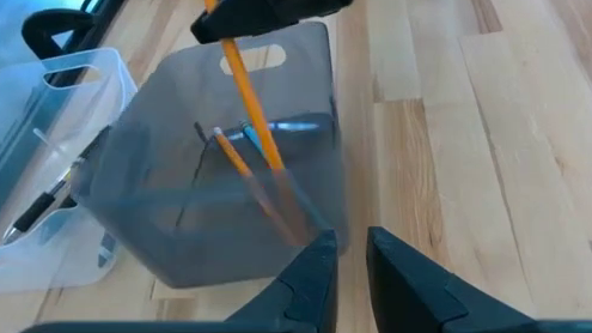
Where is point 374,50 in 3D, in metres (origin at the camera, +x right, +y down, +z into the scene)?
(0.083, -0.120, 0.403)

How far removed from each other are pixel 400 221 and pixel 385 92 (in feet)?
0.452

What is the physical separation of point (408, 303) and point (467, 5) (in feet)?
1.412

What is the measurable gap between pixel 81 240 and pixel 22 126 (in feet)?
0.628

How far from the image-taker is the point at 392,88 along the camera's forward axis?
363mm

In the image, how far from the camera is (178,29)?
1.686ft

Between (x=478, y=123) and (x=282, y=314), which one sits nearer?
(x=282, y=314)

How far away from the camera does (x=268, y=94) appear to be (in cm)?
34.8

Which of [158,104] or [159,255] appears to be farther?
[158,104]

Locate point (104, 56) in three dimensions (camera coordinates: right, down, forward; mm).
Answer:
(-172, -99, 358)

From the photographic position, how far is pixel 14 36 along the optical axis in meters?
2.482

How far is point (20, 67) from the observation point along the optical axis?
37.5 centimetres

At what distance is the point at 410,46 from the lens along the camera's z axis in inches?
15.50

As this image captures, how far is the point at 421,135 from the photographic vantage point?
0.321m

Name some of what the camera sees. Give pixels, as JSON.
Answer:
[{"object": "orange pencil", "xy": [239, 163]}, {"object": "light blue pencil", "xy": [252, 137]}]

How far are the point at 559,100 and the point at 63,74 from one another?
0.452 meters

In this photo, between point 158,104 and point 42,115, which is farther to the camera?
point 42,115

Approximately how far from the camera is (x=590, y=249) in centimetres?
23.4
